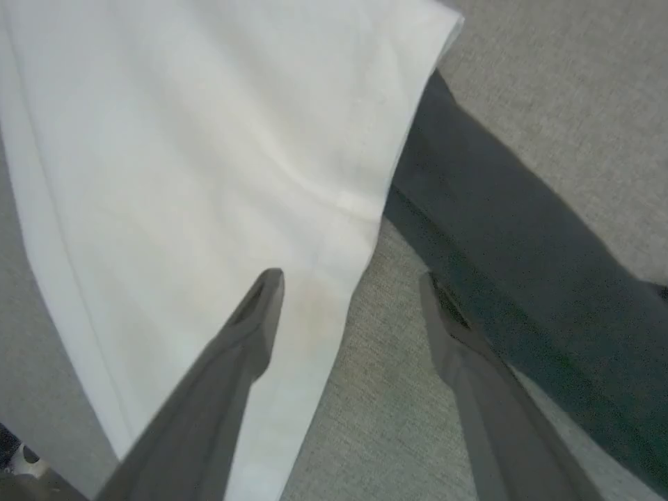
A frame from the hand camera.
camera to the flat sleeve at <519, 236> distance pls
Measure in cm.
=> Roughly 13.9 cm
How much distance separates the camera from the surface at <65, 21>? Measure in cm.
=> Roughly 16.4 cm
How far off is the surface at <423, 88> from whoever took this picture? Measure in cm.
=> Roughly 14.1 cm
